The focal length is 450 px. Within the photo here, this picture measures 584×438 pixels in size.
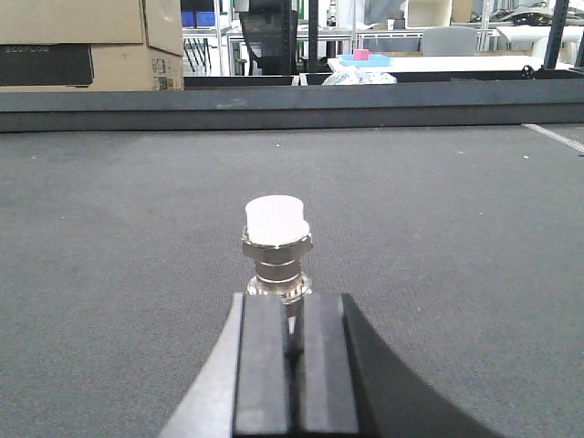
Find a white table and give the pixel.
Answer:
(428, 64)

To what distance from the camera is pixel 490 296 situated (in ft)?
1.200

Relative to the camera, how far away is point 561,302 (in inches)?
13.99

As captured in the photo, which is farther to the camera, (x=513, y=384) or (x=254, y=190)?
(x=254, y=190)

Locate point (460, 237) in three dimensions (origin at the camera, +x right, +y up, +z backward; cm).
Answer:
(17.0, -3.4, -45.6)

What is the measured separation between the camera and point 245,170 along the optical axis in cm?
66.1

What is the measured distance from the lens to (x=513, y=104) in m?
0.885

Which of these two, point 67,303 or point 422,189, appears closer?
point 67,303

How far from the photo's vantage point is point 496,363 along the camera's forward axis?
0.297 m

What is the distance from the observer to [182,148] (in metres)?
0.775

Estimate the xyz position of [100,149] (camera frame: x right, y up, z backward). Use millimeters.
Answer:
(-324, 94, -772)

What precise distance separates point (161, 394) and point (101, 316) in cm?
10.2

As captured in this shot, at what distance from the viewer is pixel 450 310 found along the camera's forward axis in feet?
1.146

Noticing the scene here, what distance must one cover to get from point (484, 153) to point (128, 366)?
24.04 inches

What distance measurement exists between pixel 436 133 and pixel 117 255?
0.606 meters

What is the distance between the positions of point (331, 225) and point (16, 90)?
0.718 m

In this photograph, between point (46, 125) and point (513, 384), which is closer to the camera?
point (513, 384)

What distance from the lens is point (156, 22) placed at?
0.883m
